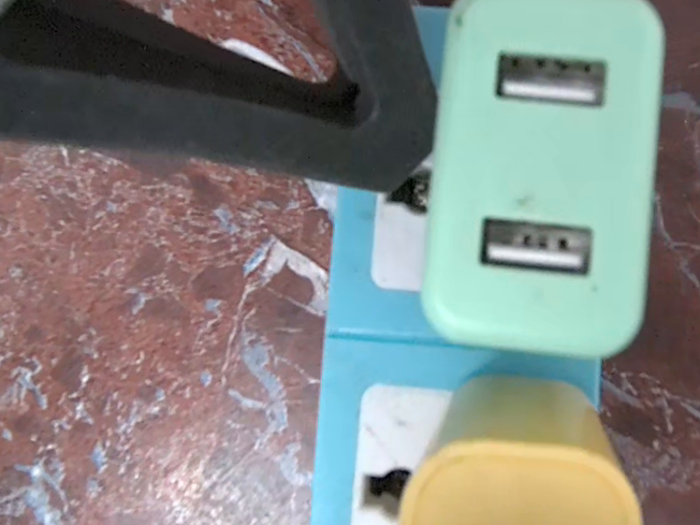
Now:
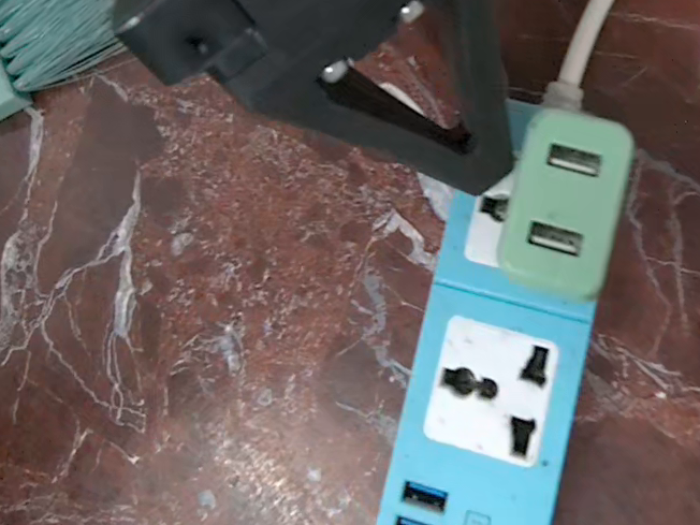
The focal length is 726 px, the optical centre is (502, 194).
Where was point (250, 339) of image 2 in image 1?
[76, 483]
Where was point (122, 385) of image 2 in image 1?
out of view
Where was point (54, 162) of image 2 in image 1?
out of view
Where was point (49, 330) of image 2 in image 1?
out of view
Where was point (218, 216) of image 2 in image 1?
out of view
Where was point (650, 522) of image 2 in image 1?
out of view
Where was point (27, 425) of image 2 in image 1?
out of view
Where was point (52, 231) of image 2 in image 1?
out of view
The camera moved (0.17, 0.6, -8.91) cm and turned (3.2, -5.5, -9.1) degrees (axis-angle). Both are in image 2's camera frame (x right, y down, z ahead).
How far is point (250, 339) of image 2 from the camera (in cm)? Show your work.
Same point in image 1: (76, 483)
Lens distortion: small, but non-square pixels can throw off triangulation
Depth: about 25.1 cm
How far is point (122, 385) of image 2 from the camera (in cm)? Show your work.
Same point in image 1: out of view, so can't triangulate
Depth: about 25.3 cm
